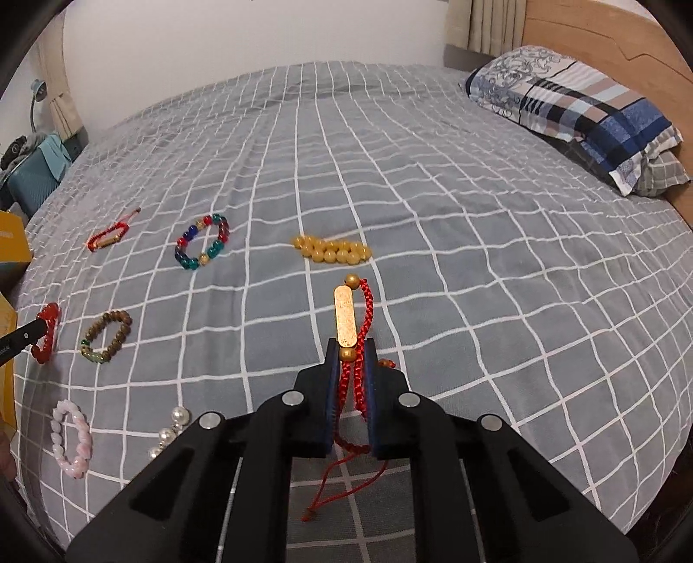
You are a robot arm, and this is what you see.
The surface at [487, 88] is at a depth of 0.555 m.
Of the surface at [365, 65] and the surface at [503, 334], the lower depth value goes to the surface at [503, 334].
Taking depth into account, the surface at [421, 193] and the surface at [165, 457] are 0.271 m apart.
